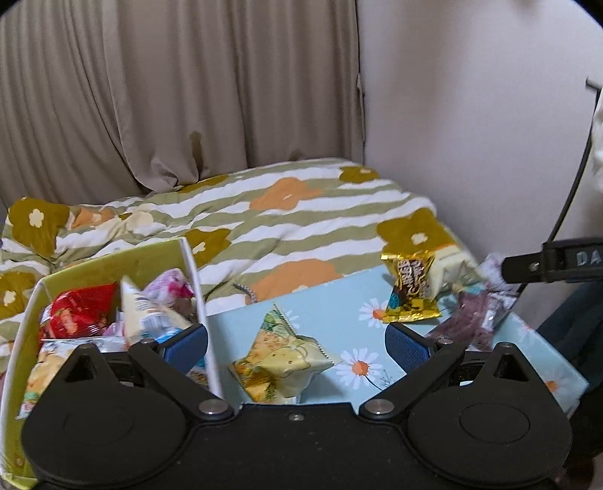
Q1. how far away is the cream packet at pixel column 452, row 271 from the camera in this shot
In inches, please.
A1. 15.1 inches

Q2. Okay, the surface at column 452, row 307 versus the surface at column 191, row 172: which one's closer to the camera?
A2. The surface at column 452, row 307

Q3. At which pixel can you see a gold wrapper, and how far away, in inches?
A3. column 411, row 290, 14.7 inches

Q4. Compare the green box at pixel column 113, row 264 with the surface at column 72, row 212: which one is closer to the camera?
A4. The green box at pixel column 113, row 264

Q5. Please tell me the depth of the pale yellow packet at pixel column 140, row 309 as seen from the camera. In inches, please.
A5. 8.8 inches

